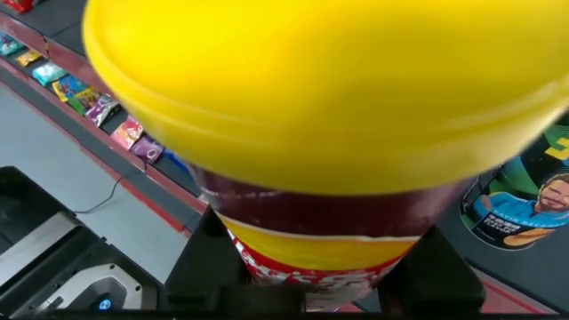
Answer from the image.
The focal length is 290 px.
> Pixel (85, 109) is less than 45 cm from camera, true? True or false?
false
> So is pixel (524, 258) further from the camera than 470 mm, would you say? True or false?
false
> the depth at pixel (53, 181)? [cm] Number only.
138
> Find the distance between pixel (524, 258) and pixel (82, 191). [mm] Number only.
1563
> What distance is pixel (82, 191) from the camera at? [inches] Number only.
53
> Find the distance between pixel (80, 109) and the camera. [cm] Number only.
102
